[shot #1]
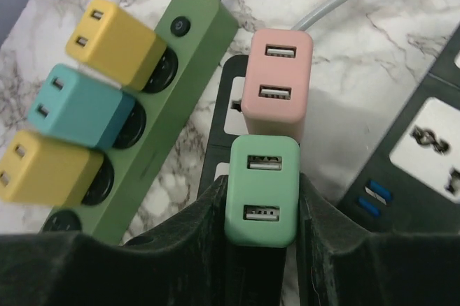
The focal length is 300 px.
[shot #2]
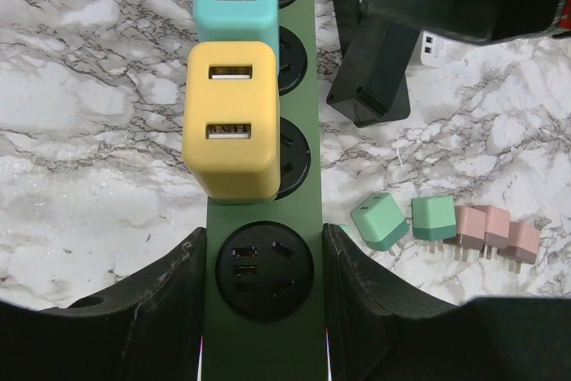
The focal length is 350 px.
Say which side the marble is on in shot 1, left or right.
Right.
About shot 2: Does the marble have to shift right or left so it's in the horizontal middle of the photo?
Right.
